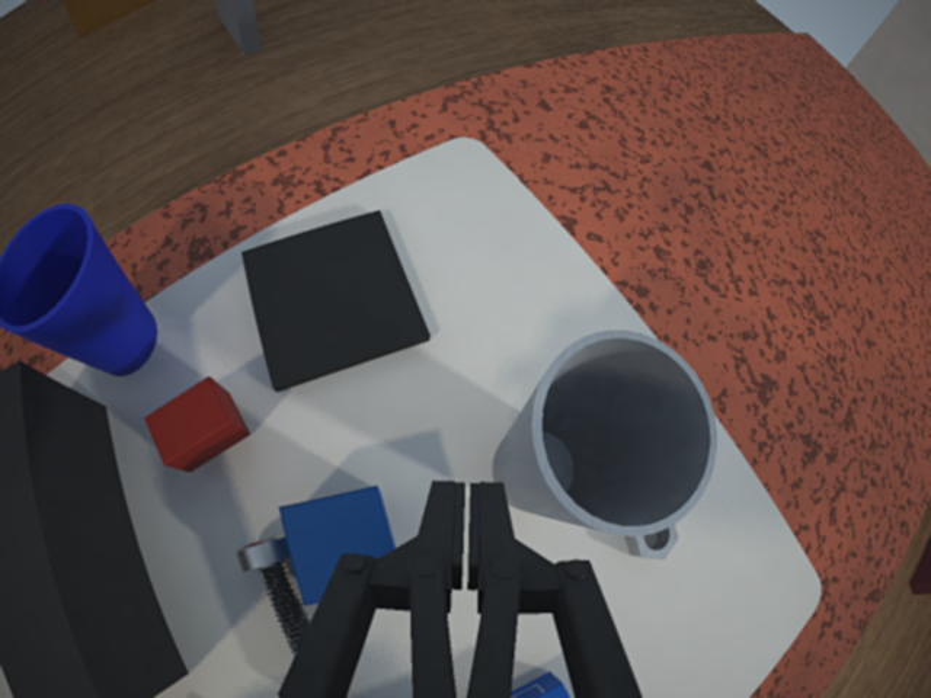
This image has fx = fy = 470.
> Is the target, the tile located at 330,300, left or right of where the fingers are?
Left
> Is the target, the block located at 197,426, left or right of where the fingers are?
Left
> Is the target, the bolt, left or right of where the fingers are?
Left
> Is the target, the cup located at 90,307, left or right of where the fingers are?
Left
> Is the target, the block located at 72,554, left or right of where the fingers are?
Left
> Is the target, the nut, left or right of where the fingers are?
Right
